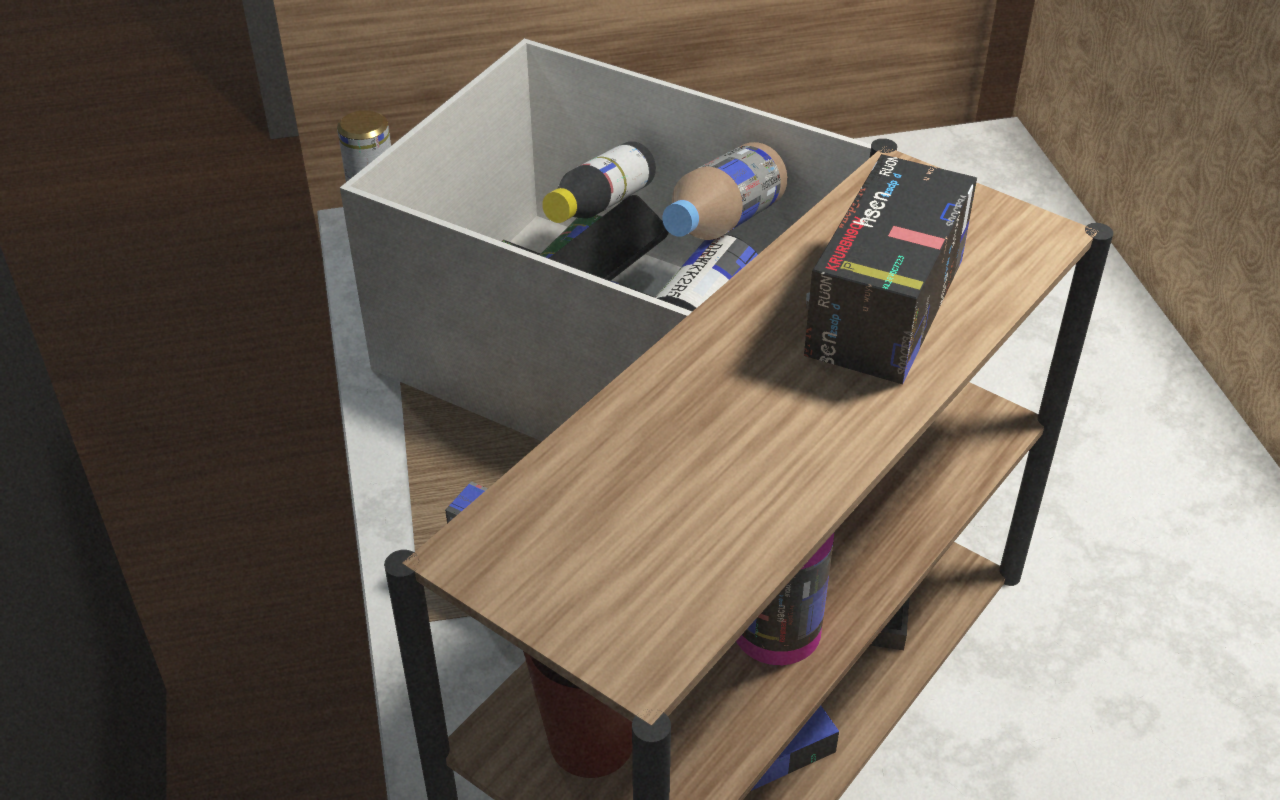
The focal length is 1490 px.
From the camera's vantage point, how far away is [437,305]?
1.37 meters

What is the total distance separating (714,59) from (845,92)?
19.0 cm

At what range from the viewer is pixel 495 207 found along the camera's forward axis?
62.16 inches

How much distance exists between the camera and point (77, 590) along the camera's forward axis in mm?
1739

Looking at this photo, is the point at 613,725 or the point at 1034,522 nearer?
the point at 613,725

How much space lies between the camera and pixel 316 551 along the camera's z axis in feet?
7.86

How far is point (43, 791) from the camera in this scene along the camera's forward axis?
4.798ft

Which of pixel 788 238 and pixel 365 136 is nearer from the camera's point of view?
pixel 788 238

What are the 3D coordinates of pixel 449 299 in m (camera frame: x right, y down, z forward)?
(-0.173, -0.091, 1.353)

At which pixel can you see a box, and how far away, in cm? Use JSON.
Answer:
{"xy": [888, 268], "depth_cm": 89.5}

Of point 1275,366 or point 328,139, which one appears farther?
point 328,139

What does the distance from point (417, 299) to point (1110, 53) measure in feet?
2.55

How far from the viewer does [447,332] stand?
1385 millimetres

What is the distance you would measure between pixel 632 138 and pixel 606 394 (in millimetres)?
660

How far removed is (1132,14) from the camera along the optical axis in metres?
1.52

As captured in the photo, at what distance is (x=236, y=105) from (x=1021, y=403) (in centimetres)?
238.2

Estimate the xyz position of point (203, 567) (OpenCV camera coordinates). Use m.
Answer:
(-0.694, 0.266, 2.372)

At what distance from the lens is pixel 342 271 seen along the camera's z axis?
160.2 cm
